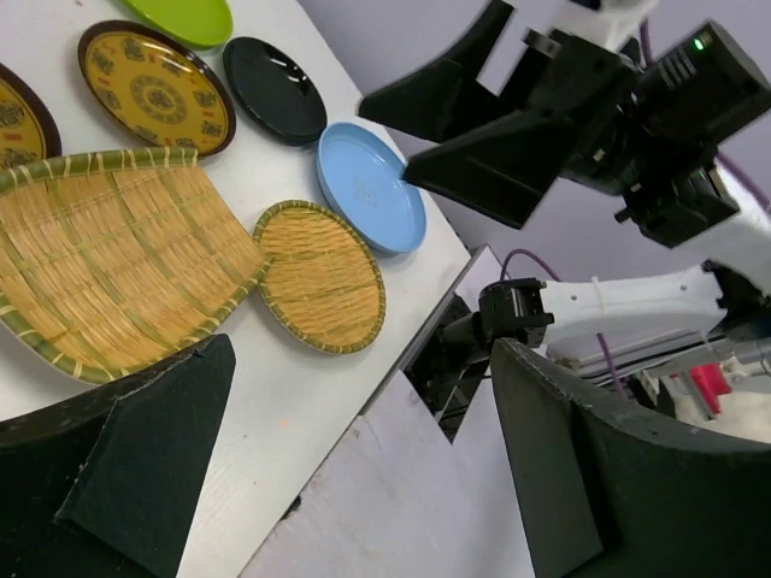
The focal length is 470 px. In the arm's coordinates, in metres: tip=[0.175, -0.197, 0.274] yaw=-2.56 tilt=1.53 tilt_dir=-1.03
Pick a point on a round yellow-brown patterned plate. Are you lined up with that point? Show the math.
Round yellow-brown patterned plate: at (151, 83)
Going straight down, the gripper lands at: (88, 490)
Offset right in the image ~ -0.075 m, ignoring height (the point only appears right of the landing spot because of the viewpoint)
Offset up in the image ~ 0.365 m
Image right, in the arm's axes = (cos(yaw), sin(yaw)) = (cos(-2.56), sin(-2.56)) = (-0.836, -0.549)
Image up, in the arm's axes = (-sin(yaw), cos(yaw)) = (0.549, -0.836)
Move = offset right * image right + offset up * image up = -0.075 * (-0.836, -0.549) + 0.365 * (0.549, -0.836) = (0.263, -0.264) m
Goal = tip + move = (0.175, -0.197) + (0.263, -0.264) = (0.438, -0.461) m
Length of the move = sqrt(0.263**2 + (-0.264)**2) = 0.373 m
Lined up (within 0.02 m)? 0.373 >= 0.02, so no
